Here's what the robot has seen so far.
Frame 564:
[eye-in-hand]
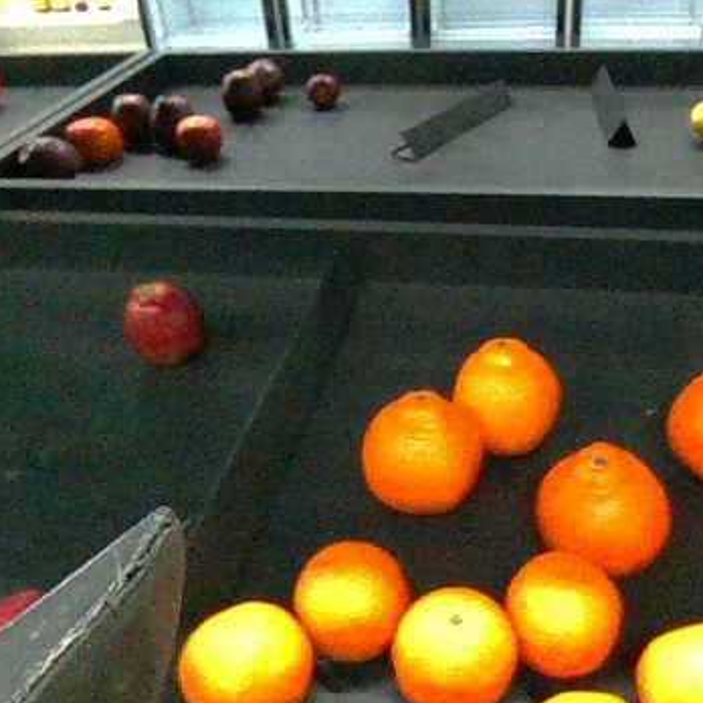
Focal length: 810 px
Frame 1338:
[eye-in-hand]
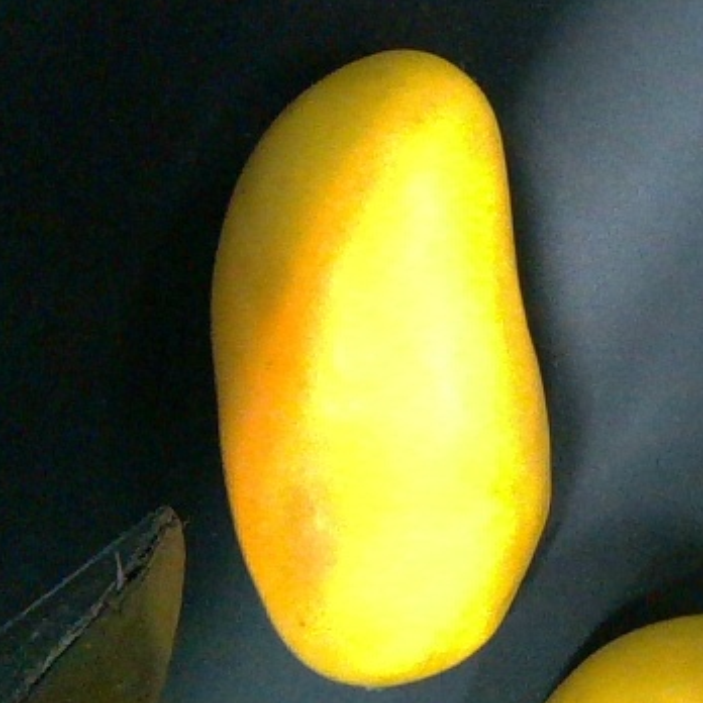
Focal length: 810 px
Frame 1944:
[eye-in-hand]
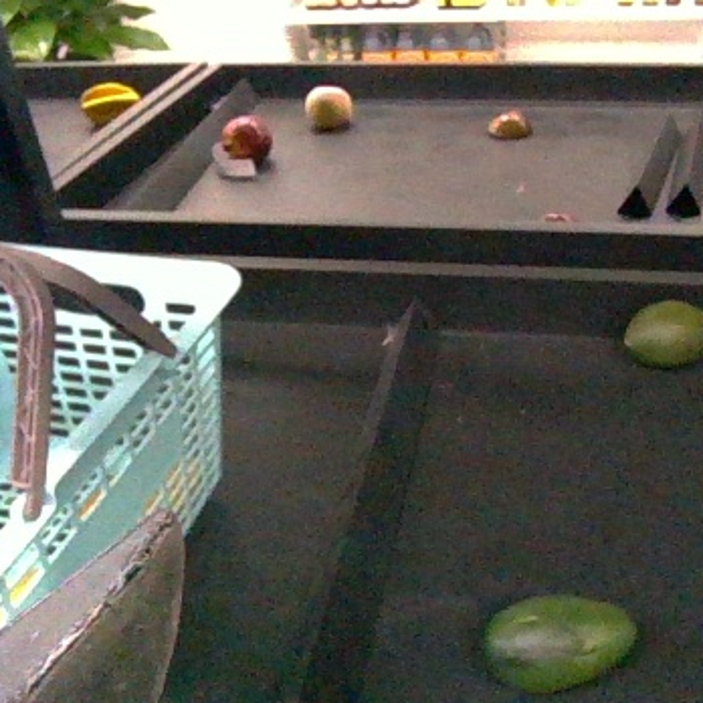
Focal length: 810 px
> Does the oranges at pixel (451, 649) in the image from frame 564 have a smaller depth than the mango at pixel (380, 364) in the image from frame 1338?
no
